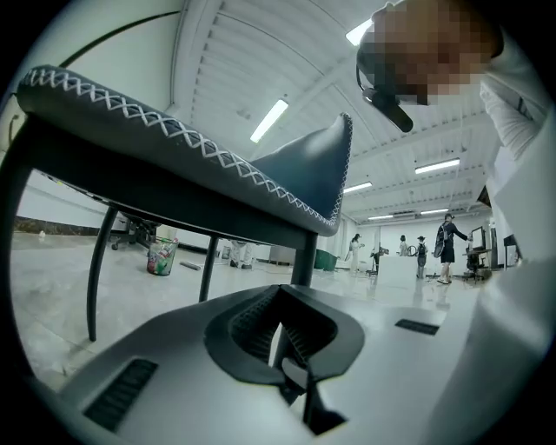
The spot at 222,124 has a depth from the camera of two hundred sixty-three centimetres.
Measured from the camera, the spot at 190,164 is nine centimetres away.
The real-world distance between the spot at 287,119 and the spot at 368,191 is approximately three hundred ninety-four centimetres.
